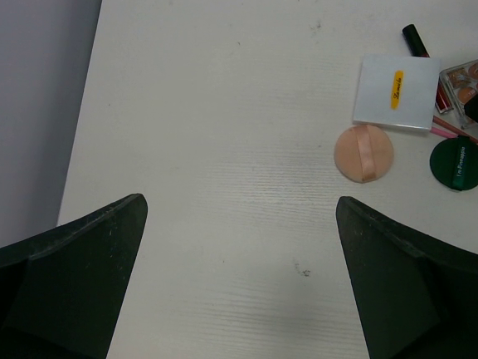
To grasp the round peach compact at pixel 364,147, the gripper must open about 57 mm.
